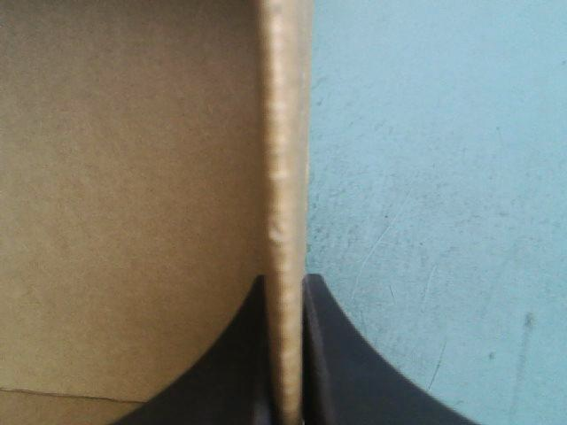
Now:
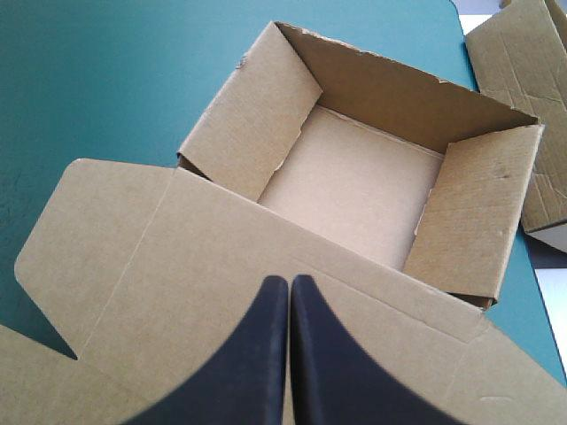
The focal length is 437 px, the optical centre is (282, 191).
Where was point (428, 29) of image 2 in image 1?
out of view
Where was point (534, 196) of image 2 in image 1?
out of view
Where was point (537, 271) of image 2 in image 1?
out of view
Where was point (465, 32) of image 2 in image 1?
out of view
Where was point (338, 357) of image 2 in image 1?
on the gripper
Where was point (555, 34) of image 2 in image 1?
out of view
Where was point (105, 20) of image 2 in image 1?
out of view
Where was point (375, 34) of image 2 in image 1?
out of view
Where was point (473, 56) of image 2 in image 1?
out of view
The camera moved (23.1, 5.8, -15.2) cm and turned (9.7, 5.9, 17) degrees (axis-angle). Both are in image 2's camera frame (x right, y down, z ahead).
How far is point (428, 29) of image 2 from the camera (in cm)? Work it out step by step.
Same point in image 1: out of view, so can't triangulate
Estimated depth ≈ 58.4 cm
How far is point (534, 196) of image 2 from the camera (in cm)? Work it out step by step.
Same point in image 1: out of view, so can't triangulate
Estimated depth ≈ 46.2 cm
